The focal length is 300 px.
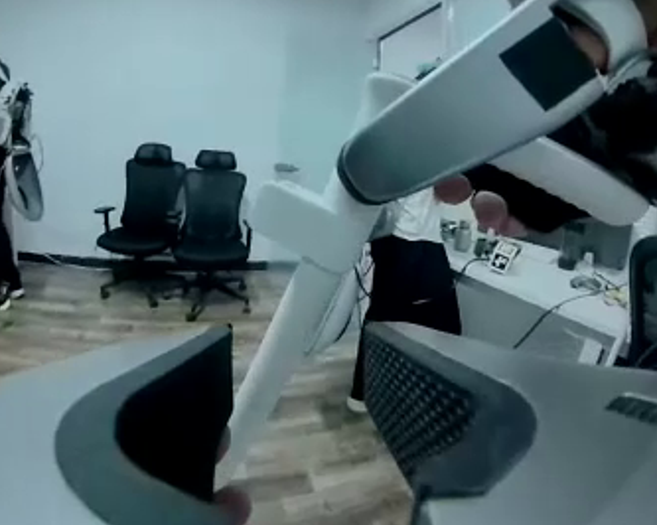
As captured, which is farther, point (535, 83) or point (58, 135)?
point (58, 135)

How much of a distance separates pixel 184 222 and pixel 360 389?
1792mm

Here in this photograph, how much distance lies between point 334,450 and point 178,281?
1829 mm

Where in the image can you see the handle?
(291, 306)

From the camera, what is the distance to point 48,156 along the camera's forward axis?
5.836ft

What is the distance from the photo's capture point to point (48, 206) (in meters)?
1.926

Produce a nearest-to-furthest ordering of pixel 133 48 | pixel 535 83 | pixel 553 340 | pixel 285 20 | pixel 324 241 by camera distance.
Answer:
1. pixel 535 83
2. pixel 324 241
3. pixel 553 340
4. pixel 133 48
5. pixel 285 20

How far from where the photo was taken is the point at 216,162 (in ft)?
7.440

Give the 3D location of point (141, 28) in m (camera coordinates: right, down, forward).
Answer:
(-1.590, -1.876, 1.692)

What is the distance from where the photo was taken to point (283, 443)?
3.935ft

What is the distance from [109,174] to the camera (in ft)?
6.752

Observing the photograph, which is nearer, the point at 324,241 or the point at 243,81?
the point at 324,241

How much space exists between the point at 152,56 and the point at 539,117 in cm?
284.9

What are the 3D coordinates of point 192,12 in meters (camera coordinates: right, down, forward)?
(-1.179, -2.091, 1.802)

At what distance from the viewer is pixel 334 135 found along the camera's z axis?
105.29 inches

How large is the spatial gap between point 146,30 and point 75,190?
152.3 centimetres

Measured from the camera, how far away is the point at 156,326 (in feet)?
5.769

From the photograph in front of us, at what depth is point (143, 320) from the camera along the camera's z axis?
5.859ft
